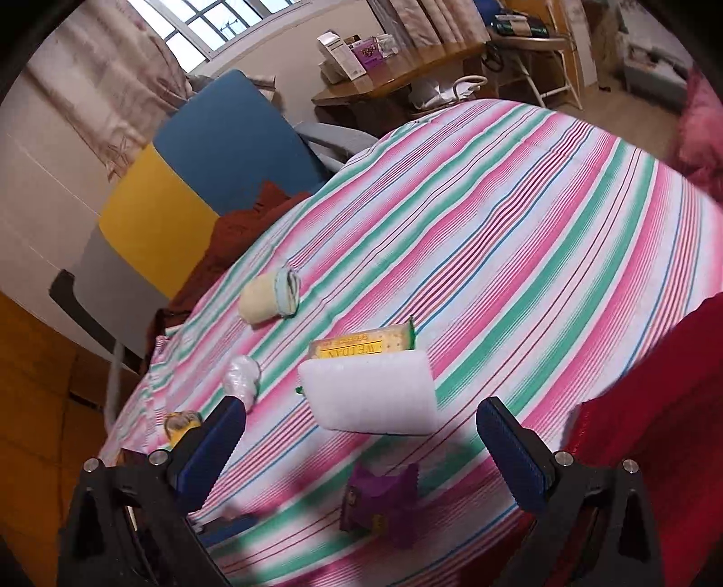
Question: Give me the depth of the surface at 444,194. Answer in cm.
Answer: About 29.1 cm

Question: How much distance separates the camera from the surface at 465,534, in cm?
Answer: About 13.6 cm

Question: In this picture, how far from the camera is the surface at 498,302, in cm?
Answer: About 20.8 cm

Question: From the camera's viewpoint, is the surface at 478,120 closer in than the surface at 303,134? Answer yes or no.
Answer: Yes

Question: Along the viewing direction, how far away is the surface at 221,284, in cm?
Answer: About 44.2 cm

Question: What's the 3D distance the surface at 444,194 to the surface at 478,120, in cm?
Answer: About 19.1 cm

